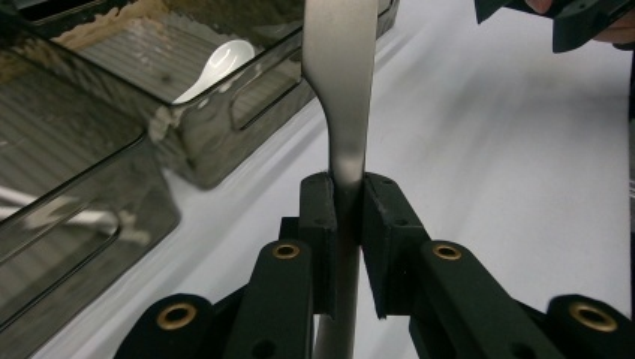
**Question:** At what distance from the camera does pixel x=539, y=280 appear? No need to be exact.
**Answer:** 0.20 m

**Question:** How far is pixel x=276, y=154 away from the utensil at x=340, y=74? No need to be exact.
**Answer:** 0.17 m

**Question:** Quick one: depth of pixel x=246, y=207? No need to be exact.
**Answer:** 0.22 m

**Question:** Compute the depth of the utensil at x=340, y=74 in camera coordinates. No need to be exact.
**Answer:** 0.09 m

